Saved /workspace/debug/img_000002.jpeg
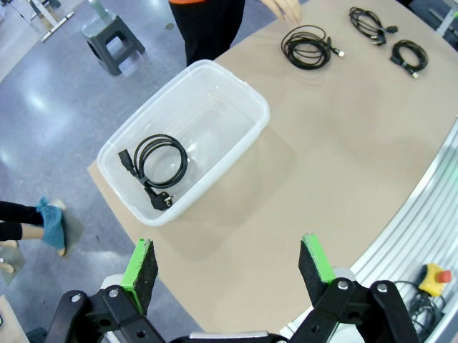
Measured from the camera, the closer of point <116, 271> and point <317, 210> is point <317, 210>.
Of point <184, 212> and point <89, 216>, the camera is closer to point <184, 212>.
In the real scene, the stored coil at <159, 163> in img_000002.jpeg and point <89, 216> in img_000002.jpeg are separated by 4.1 feet, point to point.
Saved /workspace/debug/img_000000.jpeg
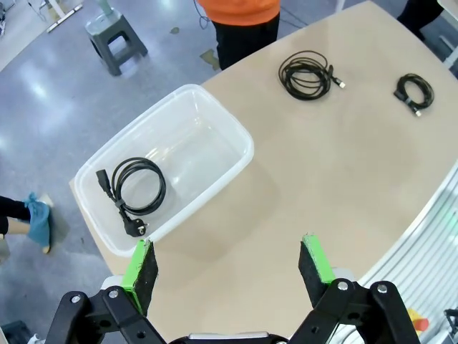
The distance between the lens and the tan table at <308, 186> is 1.8 feet.
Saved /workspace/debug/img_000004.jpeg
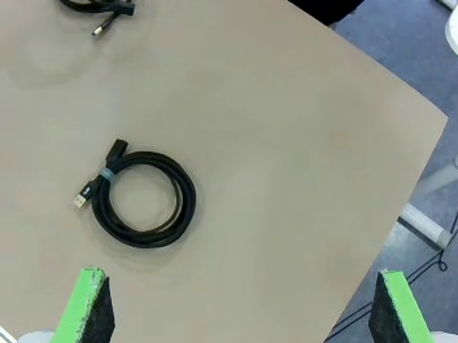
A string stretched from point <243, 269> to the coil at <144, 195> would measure 0.5 feet.
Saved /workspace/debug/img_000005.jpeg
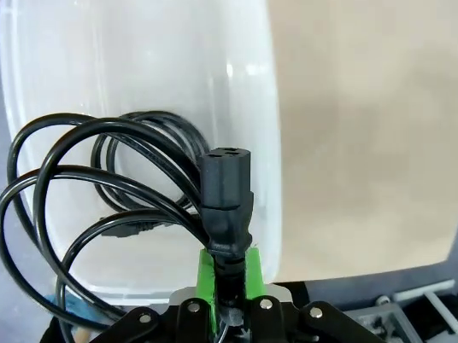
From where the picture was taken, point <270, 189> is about 0.8 feet away.
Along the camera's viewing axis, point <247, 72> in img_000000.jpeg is 2.1 feet out.
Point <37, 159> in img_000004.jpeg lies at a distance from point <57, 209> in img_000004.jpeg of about 0.2 feet.
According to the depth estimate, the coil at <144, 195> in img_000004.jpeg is 1.9 feet from the camera.
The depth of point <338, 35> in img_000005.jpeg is 1.0 feet.
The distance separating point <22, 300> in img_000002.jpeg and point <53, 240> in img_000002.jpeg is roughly 2.5 feet.
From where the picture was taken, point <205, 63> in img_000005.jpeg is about 1.0 feet away.
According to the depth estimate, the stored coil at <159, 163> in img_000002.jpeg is 1.9 feet from the camera.
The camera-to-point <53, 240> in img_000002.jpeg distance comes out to 4.6 feet.
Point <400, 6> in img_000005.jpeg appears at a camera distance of 1.0 feet.
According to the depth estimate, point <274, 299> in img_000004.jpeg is 1.8 feet from the camera.
